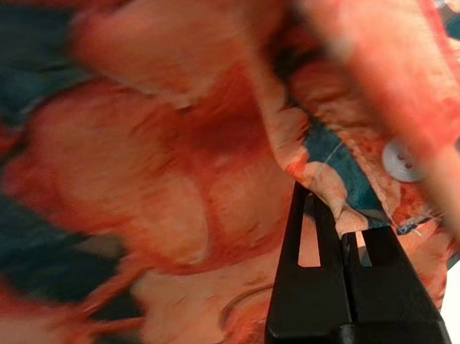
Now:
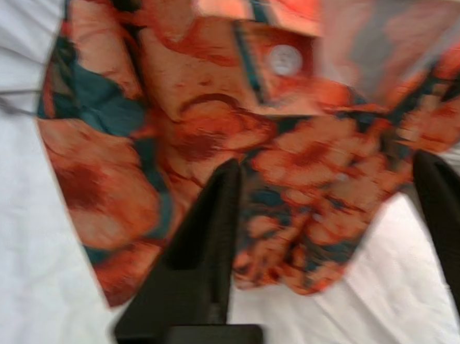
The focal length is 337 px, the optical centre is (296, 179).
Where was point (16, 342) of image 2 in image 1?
out of view
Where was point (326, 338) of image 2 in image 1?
out of view
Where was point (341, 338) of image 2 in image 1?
out of view
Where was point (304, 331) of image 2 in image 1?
out of view
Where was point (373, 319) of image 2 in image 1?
out of view
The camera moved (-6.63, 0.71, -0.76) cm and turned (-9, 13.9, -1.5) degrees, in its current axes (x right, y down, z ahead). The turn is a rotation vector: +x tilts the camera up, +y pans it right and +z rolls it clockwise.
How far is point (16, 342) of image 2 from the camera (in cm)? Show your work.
Same point in image 1: out of view, so can't triangulate
Depth by eye ≈ 52.1 cm
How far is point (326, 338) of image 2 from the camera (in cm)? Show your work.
Same point in image 1: out of view, so can't triangulate
Depth by eye ≈ 61.9 cm
